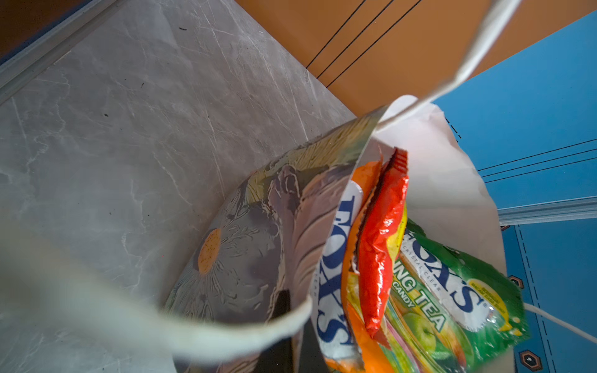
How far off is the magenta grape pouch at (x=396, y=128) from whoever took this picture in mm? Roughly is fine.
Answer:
Magenta grape pouch not visible
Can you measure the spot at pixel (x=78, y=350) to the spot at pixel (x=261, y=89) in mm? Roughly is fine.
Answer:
420
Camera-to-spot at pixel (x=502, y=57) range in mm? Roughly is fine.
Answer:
412
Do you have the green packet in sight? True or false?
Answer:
True
